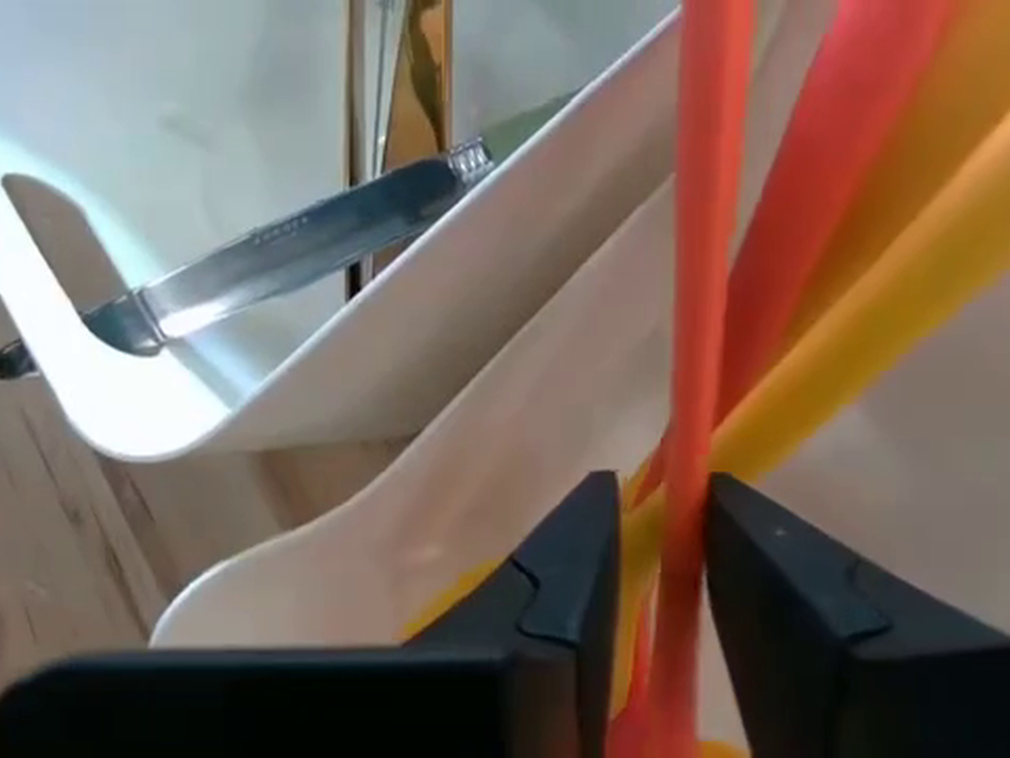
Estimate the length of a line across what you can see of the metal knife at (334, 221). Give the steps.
Physical size ~ 1.7 cm
Edge pixels: (324, 198), (352, 262)
Apparent size = sqrt((352 - 324)**2 + (262 - 198)**2) = 70 px
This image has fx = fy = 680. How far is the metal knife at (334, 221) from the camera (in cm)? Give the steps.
Distance = focal length * physical size / apparent size = 680 * 1.7 / 70 = 16.5 cm
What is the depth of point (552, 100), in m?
0.192
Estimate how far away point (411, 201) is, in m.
0.169
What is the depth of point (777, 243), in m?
0.114
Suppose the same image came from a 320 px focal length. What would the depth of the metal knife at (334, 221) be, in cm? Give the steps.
Distance = focal length * physical size / apparent size = 320 * 1.7 / 70 = 7.8 cm
